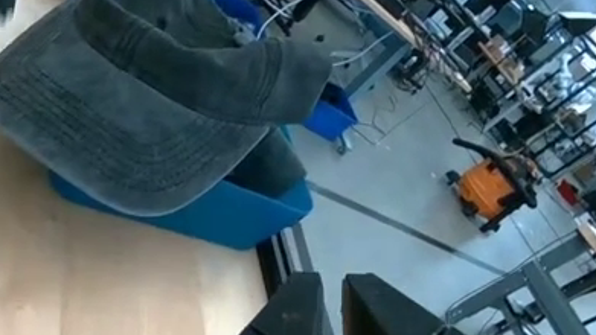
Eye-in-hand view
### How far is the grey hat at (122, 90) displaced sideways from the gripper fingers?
The sideways correction needed to align the end effector with the grey hat at (122, 90) is 4.1 inches to the left.

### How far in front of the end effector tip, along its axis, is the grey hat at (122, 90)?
Projected onto the approach axis, the distance from the fingertips to the grey hat at (122, 90) comes to 7.7 inches.

